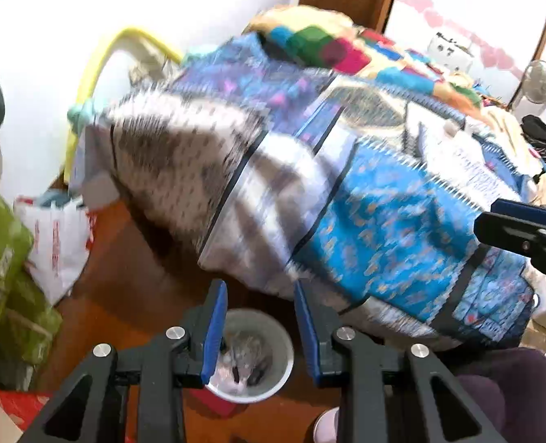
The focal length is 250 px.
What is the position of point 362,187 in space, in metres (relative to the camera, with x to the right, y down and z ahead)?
(0.112, -0.042, 0.296)

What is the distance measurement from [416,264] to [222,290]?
0.984 feet

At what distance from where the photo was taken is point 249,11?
1.45 metres

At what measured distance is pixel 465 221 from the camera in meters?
0.29

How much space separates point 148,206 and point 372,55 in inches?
30.80

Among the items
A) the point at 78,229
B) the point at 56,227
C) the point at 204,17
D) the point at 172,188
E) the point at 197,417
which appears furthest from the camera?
the point at 204,17

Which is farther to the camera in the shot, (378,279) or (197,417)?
(197,417)

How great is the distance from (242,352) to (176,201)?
1.380 ft

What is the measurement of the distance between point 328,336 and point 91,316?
2.464 feet

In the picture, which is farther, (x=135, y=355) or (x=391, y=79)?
(x=391, y=79)

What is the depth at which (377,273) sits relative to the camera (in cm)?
30.0

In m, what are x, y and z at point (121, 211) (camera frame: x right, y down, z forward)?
(-0.520, -0.035, 0.748)

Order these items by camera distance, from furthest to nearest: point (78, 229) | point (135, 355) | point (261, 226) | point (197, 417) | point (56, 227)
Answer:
point (78, 229), point (56, 227), point (197, 417), point (261, 226), point (135, 355)

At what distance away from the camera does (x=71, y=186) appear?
1.092 ft

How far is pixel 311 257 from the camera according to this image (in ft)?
1.01

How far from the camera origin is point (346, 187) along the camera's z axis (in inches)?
11.57

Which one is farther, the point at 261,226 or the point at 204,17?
the point at 204,17

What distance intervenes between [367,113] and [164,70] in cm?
110.8

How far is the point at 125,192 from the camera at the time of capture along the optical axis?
41.1cm

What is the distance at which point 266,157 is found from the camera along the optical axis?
27.0cm

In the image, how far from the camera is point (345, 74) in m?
0.60

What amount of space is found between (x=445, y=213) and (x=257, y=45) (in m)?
0.68

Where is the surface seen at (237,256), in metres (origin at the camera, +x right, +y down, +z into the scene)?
(-0.045, 0.044, 0.314)
